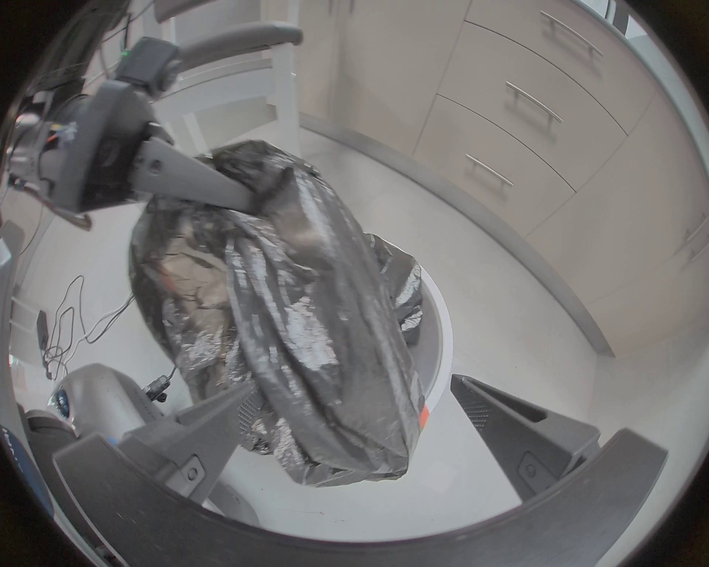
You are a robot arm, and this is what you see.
Query: How much further away from here is the point at x=514, y=257 than the point at x=504, y=132? Tell me briefly.
Result: By about 27.6 cm.
Query: I'd like the distance from the camera to the point at x=399, y=228. Answer in a sentence.
Result: I'd say 56.3 cm.
Query: Is the point at x=346, y=131 out past 30 cm from the camera? Answer yes or no.
Result: Yes.
Query: Give the depth of the point at x=329, y=132 relative to the camera. Answer in a sentence.
Result: I'd say 72.6 cm.
Query: What's the distance from my viewpoint to the point at x=344, y=129? Tell me briefly.
Result: Looks like 67.8 cm.
Query: distance from the point at x=504, y=132 to the point at x=399, y=228? Tell me briefly.
Result: About 40.2 cm apart.
